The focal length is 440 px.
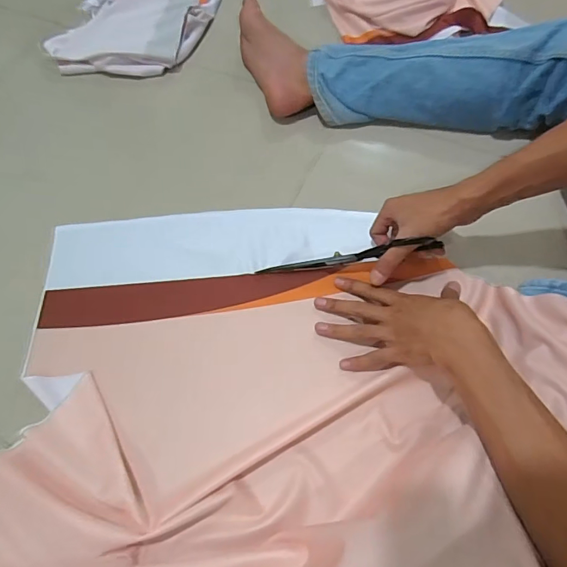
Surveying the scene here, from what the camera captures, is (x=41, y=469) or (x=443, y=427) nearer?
(x=443, y=427)

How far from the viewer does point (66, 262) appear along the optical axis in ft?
1.935

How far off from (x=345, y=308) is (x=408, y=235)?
114 mm

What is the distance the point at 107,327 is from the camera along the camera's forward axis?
0.552 metres

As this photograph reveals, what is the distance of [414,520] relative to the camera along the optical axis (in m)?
0.344

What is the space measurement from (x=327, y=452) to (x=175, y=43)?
2.258 ft

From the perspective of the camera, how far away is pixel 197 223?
594mm

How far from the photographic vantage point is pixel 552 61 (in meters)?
0.530

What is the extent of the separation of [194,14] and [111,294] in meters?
0.539

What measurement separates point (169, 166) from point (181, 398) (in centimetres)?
32.6

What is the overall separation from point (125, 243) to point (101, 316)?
0.100 meters

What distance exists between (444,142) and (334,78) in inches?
7.39

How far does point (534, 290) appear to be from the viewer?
0.489 metres

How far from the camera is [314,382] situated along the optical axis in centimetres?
50.4

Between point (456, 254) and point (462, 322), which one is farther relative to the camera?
point (456, 254)

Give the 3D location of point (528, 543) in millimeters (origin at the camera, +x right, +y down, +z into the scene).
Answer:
(176, 185, 332)

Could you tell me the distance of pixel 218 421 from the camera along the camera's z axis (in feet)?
1.619

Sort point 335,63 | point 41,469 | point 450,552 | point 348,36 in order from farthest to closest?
point 348,36
point 335,63
point 41,469
point 450,552

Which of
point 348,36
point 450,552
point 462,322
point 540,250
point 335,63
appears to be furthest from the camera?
point 348,36

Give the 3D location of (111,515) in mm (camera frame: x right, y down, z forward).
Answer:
(-166, 221, 454)

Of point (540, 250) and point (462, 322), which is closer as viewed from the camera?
point (462, 322)

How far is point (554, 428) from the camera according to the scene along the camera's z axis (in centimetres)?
34.0

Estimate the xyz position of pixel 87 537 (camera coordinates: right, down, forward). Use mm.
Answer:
(-185, 237, 447)
